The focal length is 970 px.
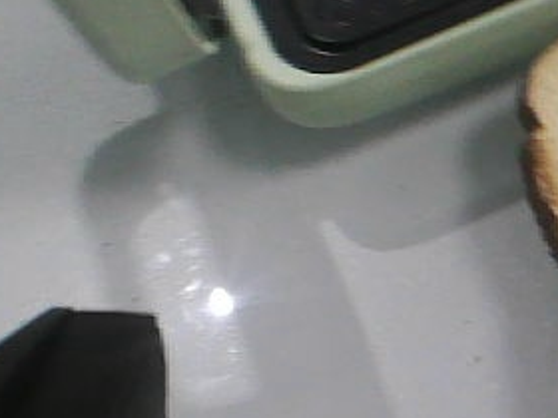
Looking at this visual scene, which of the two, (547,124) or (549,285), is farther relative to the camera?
(549,285)

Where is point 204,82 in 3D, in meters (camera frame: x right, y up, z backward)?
(-0.033, 0.056, -0.434)

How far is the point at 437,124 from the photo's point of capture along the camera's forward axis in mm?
393

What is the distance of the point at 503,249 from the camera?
0.36 metres

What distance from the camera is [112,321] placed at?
0.11 meters

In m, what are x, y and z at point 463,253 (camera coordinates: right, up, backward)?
(0.068, -0.017, -0.360)

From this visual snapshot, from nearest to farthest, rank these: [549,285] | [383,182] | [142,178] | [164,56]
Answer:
1. [164,56]
2. [549,285]
3. [383,182]
4. [142,178]

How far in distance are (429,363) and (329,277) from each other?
5.2 centimetres

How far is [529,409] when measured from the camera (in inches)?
12.76

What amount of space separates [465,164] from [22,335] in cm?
29.3

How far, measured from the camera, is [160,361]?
0.12 metres

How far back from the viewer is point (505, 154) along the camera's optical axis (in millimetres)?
378

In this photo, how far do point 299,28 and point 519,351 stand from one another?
0.14 m

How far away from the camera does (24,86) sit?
458 mm

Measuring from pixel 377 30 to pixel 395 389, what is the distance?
12.8 centimetres

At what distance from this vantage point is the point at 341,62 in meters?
0.34

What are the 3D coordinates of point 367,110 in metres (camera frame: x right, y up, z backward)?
(0.033, 0.037, -0.360)

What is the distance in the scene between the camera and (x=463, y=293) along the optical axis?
13.85 inches

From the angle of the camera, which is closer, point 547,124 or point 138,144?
point 547,124

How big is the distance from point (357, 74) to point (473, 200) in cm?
7.1

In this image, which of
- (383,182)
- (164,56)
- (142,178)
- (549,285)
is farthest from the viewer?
(142,178)

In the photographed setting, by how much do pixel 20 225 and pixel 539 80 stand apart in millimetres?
218
